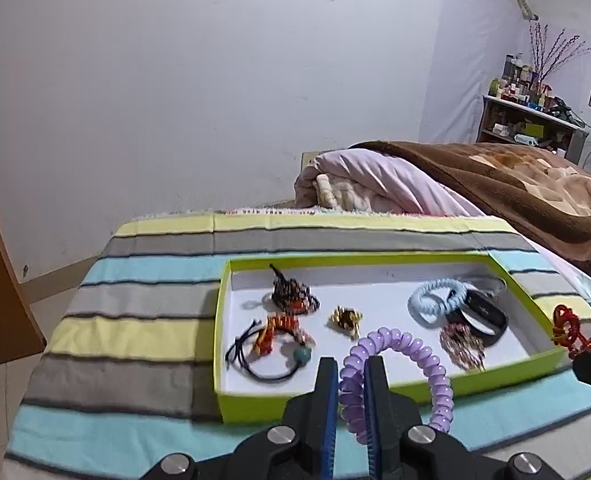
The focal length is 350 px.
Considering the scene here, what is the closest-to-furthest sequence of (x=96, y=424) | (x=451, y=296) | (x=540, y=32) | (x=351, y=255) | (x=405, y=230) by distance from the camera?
1. (x=96, y=424)
2. (x=451, y=296)
3. (x=351, y=255)
4. (x=405, y=230)
5. (x=540, y=32)

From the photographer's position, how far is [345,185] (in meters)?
0.737

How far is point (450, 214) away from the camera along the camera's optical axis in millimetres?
590

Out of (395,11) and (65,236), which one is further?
(395,11)

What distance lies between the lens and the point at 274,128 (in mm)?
1389

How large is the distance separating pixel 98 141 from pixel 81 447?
3.679 feet

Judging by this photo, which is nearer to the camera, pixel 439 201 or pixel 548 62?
pixel 439 201

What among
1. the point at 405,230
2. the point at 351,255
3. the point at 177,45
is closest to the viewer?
the point at 351,255

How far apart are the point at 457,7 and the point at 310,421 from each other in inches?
88.56

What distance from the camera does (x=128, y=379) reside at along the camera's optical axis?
22.3 cm

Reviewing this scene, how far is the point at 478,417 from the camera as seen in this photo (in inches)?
7.83

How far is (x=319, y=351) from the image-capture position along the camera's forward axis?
25.8 centimetres

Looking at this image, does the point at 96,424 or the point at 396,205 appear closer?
the point at 96,424

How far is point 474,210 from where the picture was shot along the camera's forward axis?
1.920ft

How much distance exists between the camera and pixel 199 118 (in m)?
1.201

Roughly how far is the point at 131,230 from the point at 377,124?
1502 mm

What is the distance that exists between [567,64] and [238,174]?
8.095ft

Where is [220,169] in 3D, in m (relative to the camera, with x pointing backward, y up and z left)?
(-1.343, 0.281, 0.300)

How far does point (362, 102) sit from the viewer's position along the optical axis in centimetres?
155.1

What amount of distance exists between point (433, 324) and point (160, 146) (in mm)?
1156

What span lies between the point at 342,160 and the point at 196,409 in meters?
0.639

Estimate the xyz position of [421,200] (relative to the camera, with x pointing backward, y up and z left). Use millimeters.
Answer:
(-628, 80, -238)

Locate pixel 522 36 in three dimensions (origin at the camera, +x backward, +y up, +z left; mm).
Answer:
(-1951, 1695, -1676)
